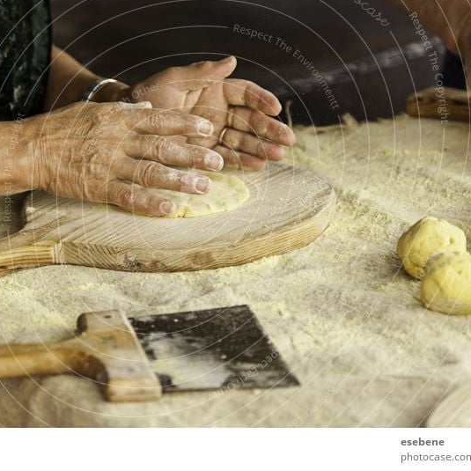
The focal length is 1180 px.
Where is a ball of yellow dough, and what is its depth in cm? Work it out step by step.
Position in the image: (428, 243)
Endpoints: (400, 257), (458, 227)
Apparent size = √((458 - 400)² + (257 - 227)²) = 65 px
Physical size ≈ 5.9 cm
Depth = focal length × physical size / apparent size = 1180 × 5.9 / 65 = 107.1 cm
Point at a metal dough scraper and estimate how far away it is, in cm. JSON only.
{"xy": [143, 356], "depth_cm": 95.1}
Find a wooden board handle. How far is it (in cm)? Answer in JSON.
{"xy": [75, 355], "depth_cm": 94.9}
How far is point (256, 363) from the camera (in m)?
0.95
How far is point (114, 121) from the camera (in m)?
1.20
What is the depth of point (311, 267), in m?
1.12
